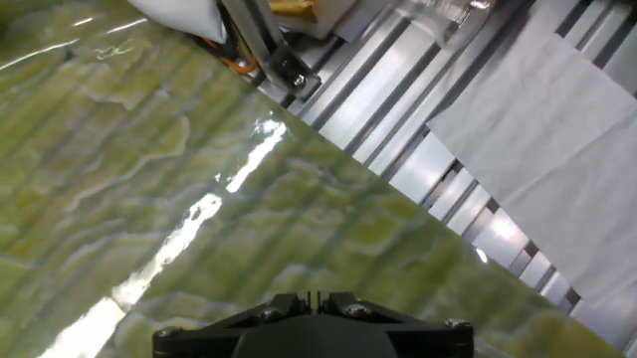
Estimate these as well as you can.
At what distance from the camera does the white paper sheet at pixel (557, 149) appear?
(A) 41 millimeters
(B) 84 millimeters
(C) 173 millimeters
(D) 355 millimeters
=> D
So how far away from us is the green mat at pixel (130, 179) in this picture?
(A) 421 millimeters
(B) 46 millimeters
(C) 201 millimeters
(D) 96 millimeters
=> A
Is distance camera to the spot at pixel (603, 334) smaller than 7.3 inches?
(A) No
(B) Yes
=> A
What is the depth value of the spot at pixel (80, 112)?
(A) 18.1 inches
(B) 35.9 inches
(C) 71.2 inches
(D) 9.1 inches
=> A
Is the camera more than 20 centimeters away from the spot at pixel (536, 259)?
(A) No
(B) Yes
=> B
